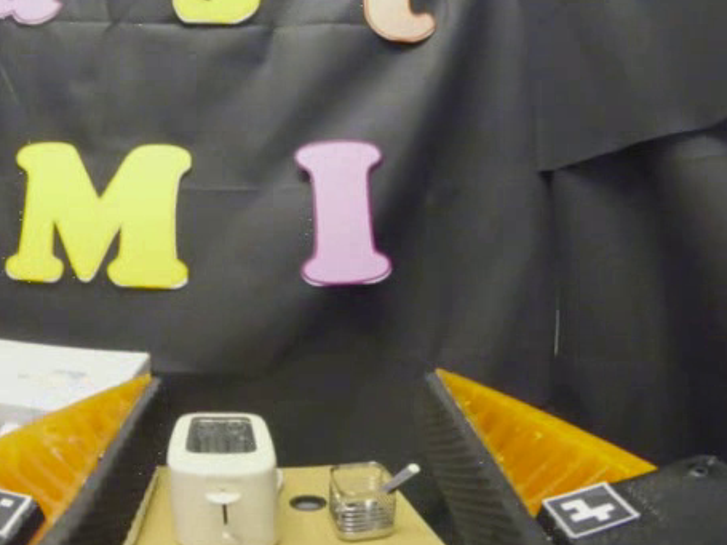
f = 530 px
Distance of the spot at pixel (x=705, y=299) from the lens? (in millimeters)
648
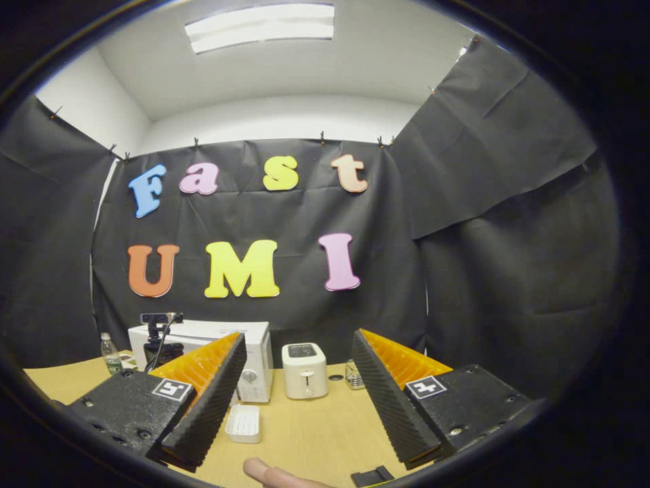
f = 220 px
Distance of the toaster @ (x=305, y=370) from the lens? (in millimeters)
546
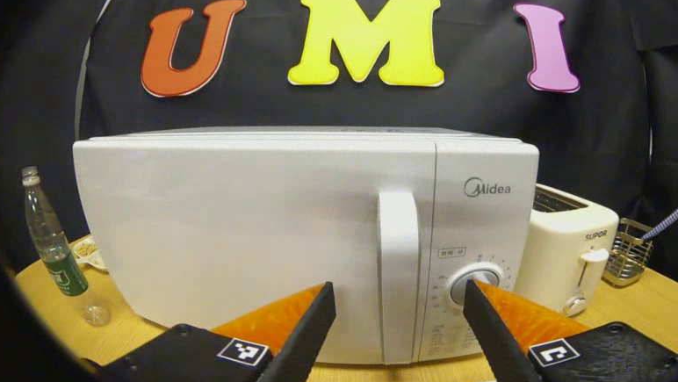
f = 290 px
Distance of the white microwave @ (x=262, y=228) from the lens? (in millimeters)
162
